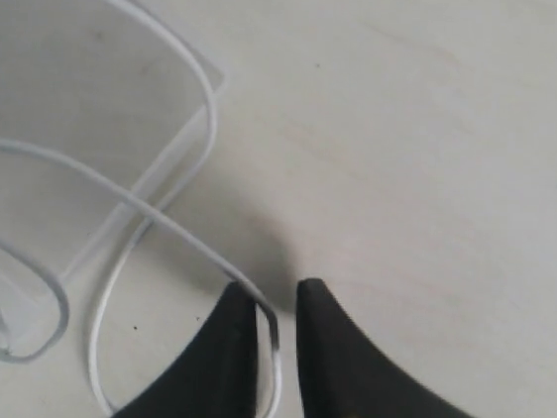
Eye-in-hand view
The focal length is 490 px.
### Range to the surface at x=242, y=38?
It's 12.0 centimetres away.

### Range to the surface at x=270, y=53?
It's 12.0 centimetres away.

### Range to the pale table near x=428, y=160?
It's 11.9 centimetres away.

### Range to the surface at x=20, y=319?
It's 15.0 centimetres away.

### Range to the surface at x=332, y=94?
It's 11.9 centimetres away.

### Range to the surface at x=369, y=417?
It's 6.6 centimetres away.

